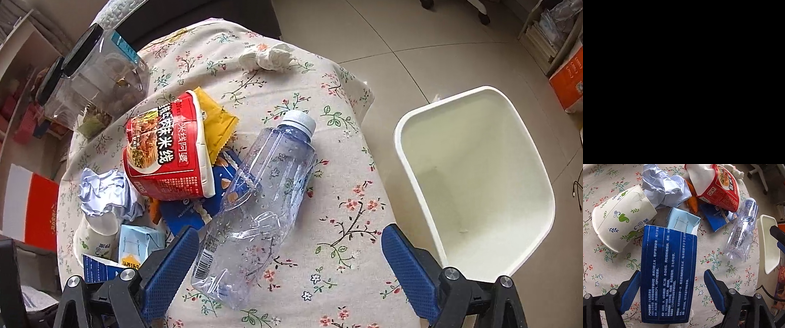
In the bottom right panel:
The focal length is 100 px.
The paper cup seen at (618, 220) sits 9.7cm from the camera.
Of the two, the red noodle bowl seen at (717, 189) and the dark blue carton seen at (668, 273), the farther is the red noodle bowl.
The estimated distance from the dark blue carton seen at (668, 273) to the paper cup seen at (618, 220) is 8.5cm.
